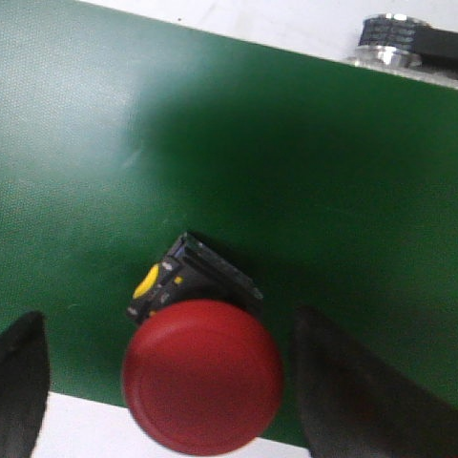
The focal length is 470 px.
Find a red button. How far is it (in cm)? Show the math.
Pixel: (202, 364)
Endpoints: (122, 377), (282, 377)
Apparent size = 282 - 122 = 160 px
Real size ~ 4.1 cm
Depth = focal length * real size / apparent size = 470 * 4.1 / 160 = 12.0 cm
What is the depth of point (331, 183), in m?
0.174
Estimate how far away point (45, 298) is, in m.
0.183
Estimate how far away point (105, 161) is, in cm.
17.4
